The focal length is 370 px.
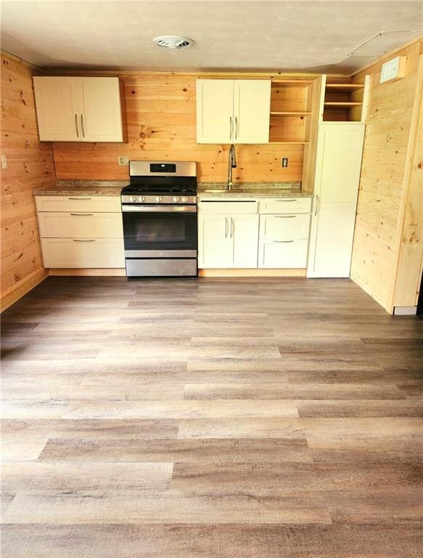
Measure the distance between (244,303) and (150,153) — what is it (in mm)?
2196

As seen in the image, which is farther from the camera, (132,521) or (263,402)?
(263,402)

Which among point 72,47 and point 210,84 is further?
point 210,84

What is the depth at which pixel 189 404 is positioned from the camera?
6.78 feet

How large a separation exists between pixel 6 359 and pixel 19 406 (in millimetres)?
612

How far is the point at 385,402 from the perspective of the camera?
209 cm

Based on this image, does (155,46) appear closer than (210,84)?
Yes

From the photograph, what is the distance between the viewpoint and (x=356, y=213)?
13.1 ft

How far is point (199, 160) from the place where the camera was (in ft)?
14.6

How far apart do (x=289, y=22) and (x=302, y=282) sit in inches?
94.4

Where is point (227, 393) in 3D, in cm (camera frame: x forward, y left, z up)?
(216, -9, -66)

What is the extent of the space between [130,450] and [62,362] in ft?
3.29

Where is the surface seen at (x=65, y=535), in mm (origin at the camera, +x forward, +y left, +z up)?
(1354, 527, -926)

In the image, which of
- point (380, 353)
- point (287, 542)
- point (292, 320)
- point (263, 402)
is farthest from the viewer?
point (292, 320)

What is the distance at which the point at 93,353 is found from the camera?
8.55ft

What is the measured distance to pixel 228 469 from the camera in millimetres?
1640

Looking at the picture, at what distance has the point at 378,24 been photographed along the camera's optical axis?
8.50 ft

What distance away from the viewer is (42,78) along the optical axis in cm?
383

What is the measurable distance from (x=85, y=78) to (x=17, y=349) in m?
2.81

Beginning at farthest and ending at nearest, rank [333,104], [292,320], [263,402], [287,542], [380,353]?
1. [333,104]
2. [292,320]
3. [380,353]
4. [263,402]
5. [287,542]

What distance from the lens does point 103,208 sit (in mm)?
4012

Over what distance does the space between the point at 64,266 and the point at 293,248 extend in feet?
8.37

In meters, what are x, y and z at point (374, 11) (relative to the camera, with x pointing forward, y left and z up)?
(2.37, -1.03, 1.69)
